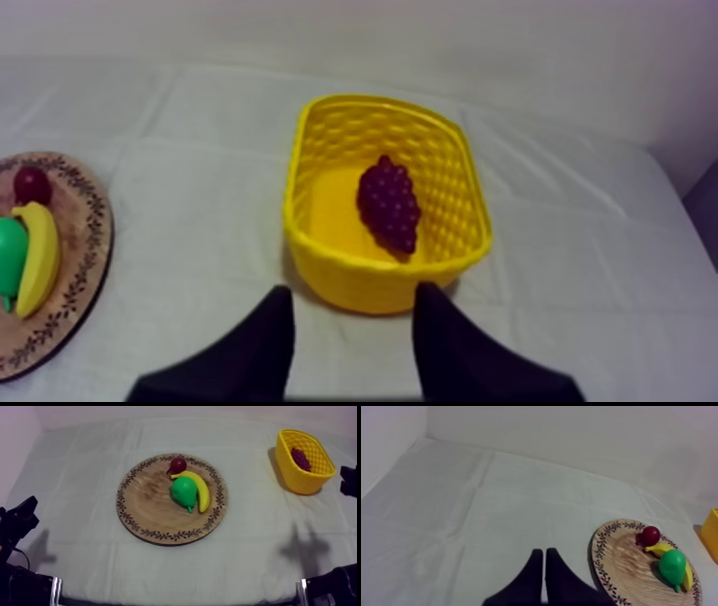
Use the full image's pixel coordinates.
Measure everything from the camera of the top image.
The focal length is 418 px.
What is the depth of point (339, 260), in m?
0.303
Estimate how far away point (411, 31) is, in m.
0.578
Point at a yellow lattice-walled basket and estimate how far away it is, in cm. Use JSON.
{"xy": [319, 116], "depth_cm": 42.8}
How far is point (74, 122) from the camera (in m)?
0.471
